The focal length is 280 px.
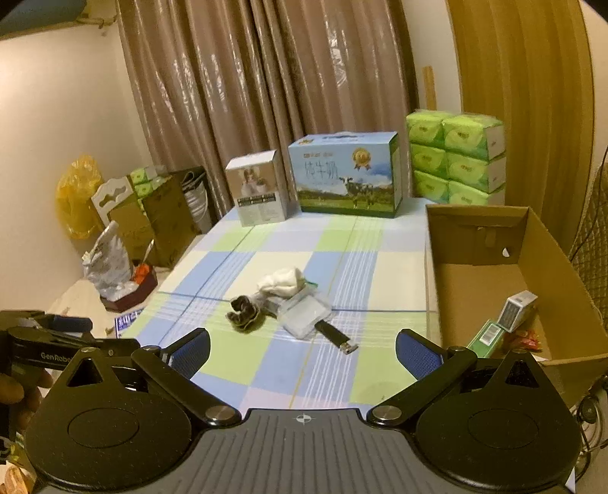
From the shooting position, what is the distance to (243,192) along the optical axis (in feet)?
2.520

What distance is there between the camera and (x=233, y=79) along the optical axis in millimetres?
1415

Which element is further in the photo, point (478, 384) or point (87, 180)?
point (87, 180)

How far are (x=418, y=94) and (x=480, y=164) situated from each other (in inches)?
39.54

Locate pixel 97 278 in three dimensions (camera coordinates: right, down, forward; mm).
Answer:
(-960, 69, 1085)

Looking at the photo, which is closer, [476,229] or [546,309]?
[546,309]

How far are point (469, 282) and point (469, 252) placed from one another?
62 mm

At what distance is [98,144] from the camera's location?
4.803ft

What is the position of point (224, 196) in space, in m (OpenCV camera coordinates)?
(-0.524, -0.456, 1.848)

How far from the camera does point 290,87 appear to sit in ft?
4.522

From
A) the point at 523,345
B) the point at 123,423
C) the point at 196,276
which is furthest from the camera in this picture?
the point at 196,276

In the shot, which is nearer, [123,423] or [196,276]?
[123,423]

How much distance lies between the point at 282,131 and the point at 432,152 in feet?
3.540

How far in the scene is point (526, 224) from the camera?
0.413 meters

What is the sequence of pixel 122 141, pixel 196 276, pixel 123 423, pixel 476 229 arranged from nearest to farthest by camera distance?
pixel 123 423 < pixel 476 229 < pixel 196 276 < pixel 122 141

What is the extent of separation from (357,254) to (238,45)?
4.878 feet

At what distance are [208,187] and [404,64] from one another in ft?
4.698

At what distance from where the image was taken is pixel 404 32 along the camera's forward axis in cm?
105.3

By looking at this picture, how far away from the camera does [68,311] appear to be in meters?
1.173

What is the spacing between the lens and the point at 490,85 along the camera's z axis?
0.528 meters

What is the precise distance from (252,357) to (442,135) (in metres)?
0.657

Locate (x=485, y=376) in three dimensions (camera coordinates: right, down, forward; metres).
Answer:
(0.058, 0.036, 0.072)

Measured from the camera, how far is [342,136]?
0.710m
